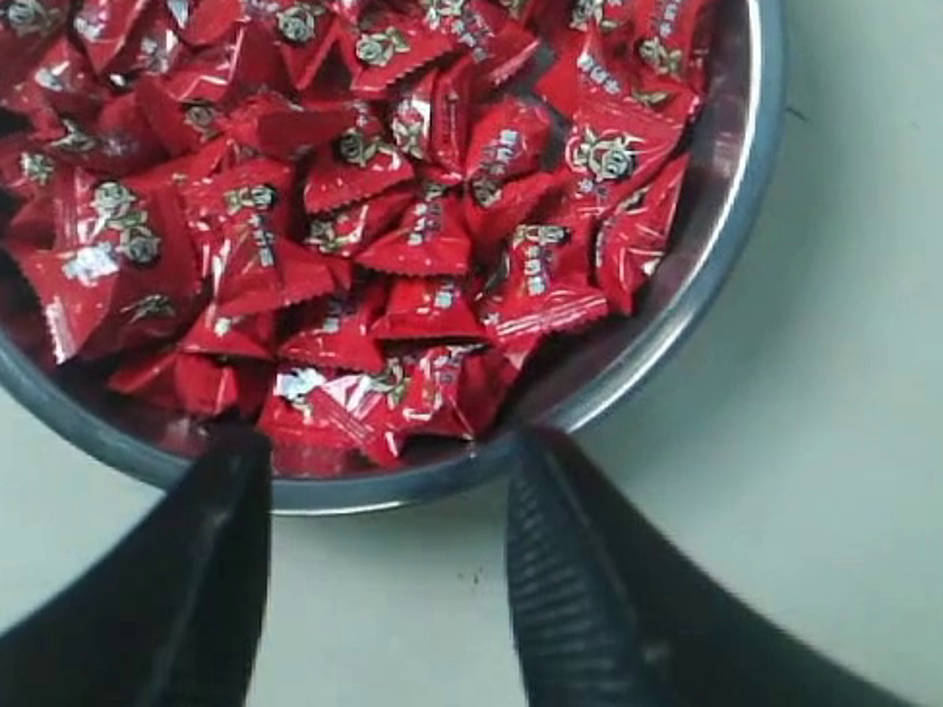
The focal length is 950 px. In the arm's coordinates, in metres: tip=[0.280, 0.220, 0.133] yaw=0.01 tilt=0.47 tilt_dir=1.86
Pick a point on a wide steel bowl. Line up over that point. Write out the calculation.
Wide steel bowl: pixel (746, 107)
Spot straight below the gripper: (448, 416)
Error right in the image ≈ 0.073 m
Error up in the image ≈ 0.078 m
Image right, in the arm's axes = (cos(yaw), sin(yaw)) = (cos(0.01), sin(0.01)) = (1.000, 0.010)
Image up, in the arm's axes = (-sin(yaw), cos(yaw)) = (-0.010, 1.000)
Move = error right · image right + error up · image up = 0.073 · (1.000, 0.010) + 0.078 · (-0.010, 1.000) = (0.072, 0.079) m
Target = tip + move = (0.280, 0.220) + (0.072, 0.079) = (0.352, 0.299) m
Length of the move = √(0.072² + 0.079²) = 0.107 m
Lined up before moving (within 0.02 m)? 0.107 ≥ 0.02, so no
